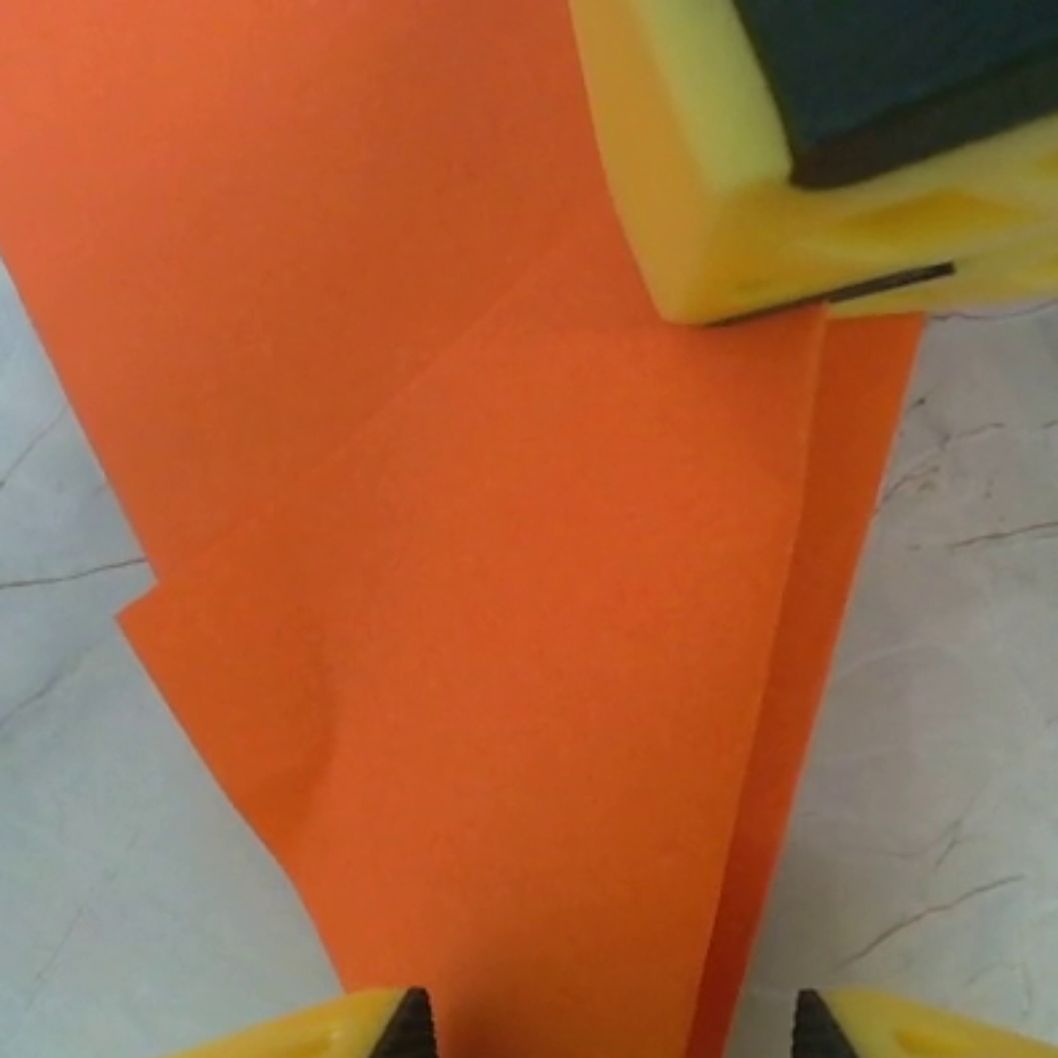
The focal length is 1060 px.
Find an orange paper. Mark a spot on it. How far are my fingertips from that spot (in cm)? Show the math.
Where the fingertips would meet: at (612, 1044), depth ≈ 9.3 cm
Orange paper: at (502, 542), depth ≈ 10.6 cm
Forward = object depth - fingertip depth = 10.6 - 9.3 = 1.3 cm
Right of the fingertips ≈ -1.1 cm
Down from the fingertips ≈ -4.6 cm
Distance = sqrt(forward^2 + right^2 + down^2) = sqrt(1.3^2 + (-1.1)^2 + (-4.6)^2) = 4.9 cm
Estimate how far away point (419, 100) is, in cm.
11.5
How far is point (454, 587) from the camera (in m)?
0.107
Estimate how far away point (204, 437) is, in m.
0.117
